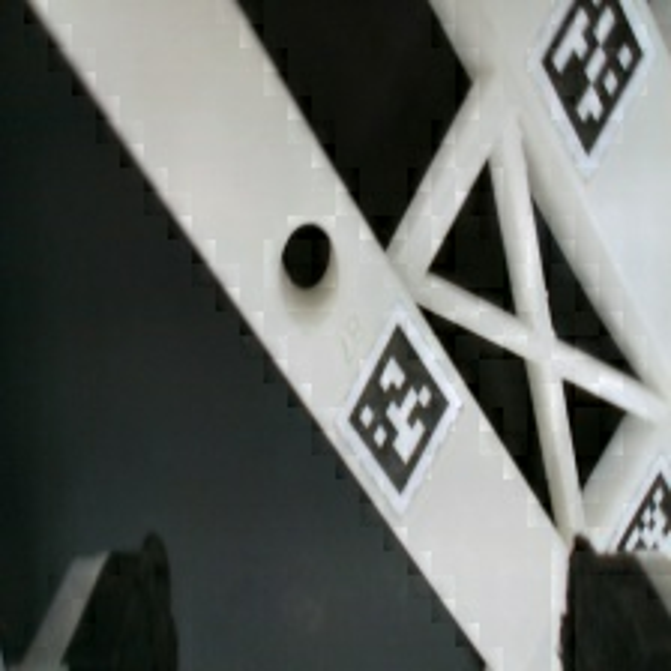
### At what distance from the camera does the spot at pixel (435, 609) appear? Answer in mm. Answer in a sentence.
That's 171 mm.

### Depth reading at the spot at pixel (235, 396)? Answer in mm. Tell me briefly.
Depth: 153 mm.

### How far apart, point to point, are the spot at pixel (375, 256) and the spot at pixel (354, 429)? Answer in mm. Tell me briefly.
Roughly 27 mm in a straight line.

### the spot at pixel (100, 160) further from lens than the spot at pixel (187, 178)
Yes

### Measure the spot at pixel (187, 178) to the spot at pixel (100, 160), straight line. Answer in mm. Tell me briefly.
approx 43 mm

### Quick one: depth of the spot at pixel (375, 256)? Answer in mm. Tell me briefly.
Approximately 121 mm.

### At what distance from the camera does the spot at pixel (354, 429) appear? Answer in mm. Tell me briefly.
Maybe 127 mm.

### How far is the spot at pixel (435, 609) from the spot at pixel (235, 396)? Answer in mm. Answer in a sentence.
They're about 84 mm apart.

